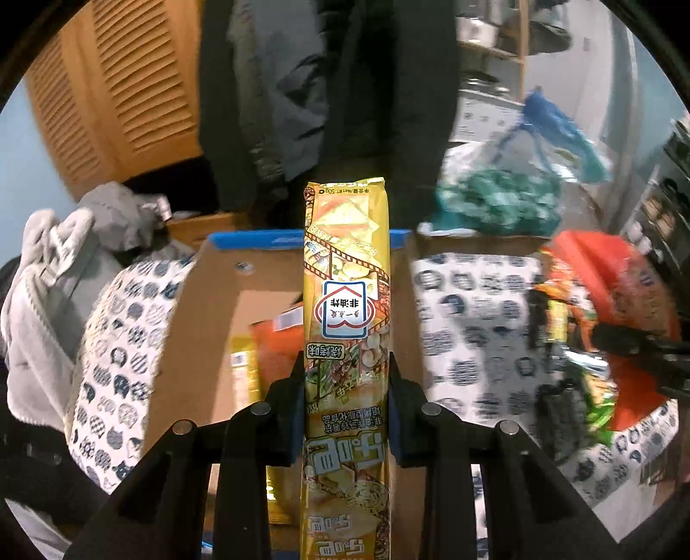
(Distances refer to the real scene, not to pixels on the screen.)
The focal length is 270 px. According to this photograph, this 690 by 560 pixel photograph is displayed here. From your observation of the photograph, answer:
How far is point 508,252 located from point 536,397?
1.277 ft

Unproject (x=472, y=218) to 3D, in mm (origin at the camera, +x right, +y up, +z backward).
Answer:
(241, 134, -437)

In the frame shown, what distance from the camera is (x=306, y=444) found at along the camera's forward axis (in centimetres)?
8.5

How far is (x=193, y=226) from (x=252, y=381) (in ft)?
2.272

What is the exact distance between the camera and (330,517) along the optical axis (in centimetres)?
7.6

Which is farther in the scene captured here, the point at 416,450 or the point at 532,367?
the point at 532,367

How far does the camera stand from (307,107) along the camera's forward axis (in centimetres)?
43.9

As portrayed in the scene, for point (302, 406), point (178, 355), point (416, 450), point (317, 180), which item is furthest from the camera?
point (317, 180)

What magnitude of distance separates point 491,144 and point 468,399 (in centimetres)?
56.5

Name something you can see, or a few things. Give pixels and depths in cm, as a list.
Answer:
- orange snack bag (276,344): 23.4 cm
- flat yellow packet (242,362): 26.7 cm
- blue outer wall (258,240): 27.6 cm
- long yellow foil cracker packet (347,301): 10.3 cm

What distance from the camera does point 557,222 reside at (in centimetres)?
46.0

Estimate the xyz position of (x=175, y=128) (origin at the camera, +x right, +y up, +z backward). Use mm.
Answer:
(-413, 399, -461)

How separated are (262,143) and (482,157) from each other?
510mm

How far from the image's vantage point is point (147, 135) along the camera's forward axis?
458mm

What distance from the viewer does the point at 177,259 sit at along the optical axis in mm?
740

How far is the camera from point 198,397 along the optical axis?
0.785 ft

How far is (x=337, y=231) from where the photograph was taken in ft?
0.377

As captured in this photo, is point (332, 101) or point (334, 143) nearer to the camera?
point (332, 101)
